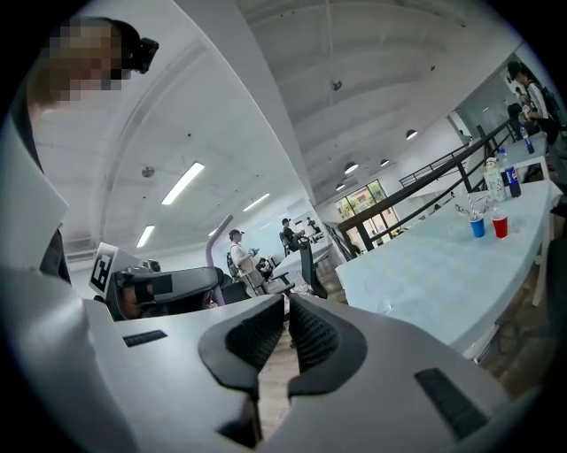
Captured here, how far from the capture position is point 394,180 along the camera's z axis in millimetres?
5462

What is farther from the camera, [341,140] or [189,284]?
[341,140]

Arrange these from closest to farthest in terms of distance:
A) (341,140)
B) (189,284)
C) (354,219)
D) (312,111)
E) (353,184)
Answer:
(189,284) → (354,219) → (312,111) → (341,140) → (353,184)

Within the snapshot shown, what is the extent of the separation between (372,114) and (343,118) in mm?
1286

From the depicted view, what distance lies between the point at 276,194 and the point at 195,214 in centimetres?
349.8

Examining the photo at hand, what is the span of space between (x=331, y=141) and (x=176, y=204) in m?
5.673

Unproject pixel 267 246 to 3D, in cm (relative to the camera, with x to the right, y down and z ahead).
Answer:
(-80.2, 84.9, 559.9)

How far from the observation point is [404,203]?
5158 mm

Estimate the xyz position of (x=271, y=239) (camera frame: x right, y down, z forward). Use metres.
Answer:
(-0.613, 0.547, 5.615)

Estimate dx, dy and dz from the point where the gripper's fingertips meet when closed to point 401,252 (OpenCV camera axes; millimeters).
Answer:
(651, 93, 496)

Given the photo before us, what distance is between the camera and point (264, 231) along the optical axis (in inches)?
226.15

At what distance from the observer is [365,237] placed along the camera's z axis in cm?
104.3

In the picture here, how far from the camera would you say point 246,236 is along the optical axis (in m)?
5.880

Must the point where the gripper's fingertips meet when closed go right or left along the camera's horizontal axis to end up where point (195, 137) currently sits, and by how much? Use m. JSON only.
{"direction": "left", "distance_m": 1.809}

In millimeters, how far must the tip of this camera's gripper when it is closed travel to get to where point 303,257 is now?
1473

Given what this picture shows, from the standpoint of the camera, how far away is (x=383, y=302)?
0.387 m

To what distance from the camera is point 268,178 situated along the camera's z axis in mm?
4942

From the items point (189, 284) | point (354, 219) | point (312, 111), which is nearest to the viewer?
point (189, 284)

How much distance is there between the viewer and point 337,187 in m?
6.078

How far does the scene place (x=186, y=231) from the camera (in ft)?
17.897

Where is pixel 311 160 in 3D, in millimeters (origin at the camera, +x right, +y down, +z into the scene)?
(986, -2569, 4853)

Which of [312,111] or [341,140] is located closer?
[312,111]

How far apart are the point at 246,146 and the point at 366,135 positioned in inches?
187.39

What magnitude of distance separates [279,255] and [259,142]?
4100 mm

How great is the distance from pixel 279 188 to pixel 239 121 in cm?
353.7

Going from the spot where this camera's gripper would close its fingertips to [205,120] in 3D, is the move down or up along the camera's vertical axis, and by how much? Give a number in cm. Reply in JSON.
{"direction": "up", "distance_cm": 202.7}

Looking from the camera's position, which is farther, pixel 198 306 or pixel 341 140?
pixel 341 140
